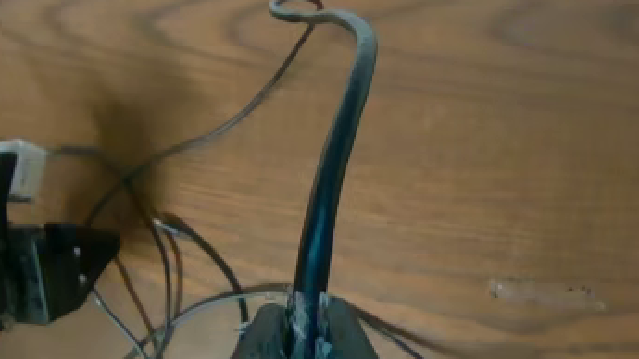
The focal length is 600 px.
(1) Measure the straight-line distance from the point at 34,150 to the point at 284,193.
(A) 20.1 cm
(B) 39.7 cm
(C) 78.3 cm
Solution: (A)
(2) Where along the depth axis is the point at 284,193, counting from the camera?
(A) 24.1 cm
(B) 51.7 cm
(C) 110.9 cm
(D) 238.0 cm
Solution: (B)
(3) Are the camera and the point at 519,230 separated by more than 30 cm?
(A) Yes
(B) No
Solution: (A)
(4) Are the camera and the point at 488,12 separated by more than 30 cm?
(A) No
(B) Yes
Solution: (B)
(5) camera to the point at 573,148 distance pls
(A) 48.0 cm
(B) 159.3 cm
(C) 106.8 cm
(D) 71.6 cm
Solution: (A)
(6) How far into the scene is the point at 445,271, counting from the camera?
(A) 24.8 cm
(B) 92.4 cm
(C) 47.9 cm
Solution: (C)
(7) How far off is the point at 556,252 from whoever took this picture?
(A) 46.6 cm
(B) 30.4 cm
Solution: (A)
